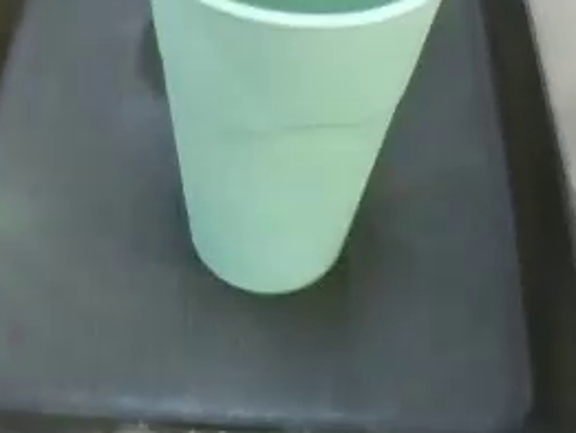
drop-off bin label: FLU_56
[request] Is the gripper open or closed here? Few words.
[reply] Can't tell, gripper not visible.
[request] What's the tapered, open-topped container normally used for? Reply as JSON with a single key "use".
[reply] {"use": "holding drinks"}
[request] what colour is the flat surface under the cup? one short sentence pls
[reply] The surface is dark grey.
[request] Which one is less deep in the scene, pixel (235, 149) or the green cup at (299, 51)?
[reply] the green cup at (299, 51)
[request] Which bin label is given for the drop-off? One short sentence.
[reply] The drop-off bin label is FLU_56.
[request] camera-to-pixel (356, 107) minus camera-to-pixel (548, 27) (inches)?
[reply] -8.2 inches
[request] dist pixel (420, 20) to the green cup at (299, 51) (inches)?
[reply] 1.4 inches
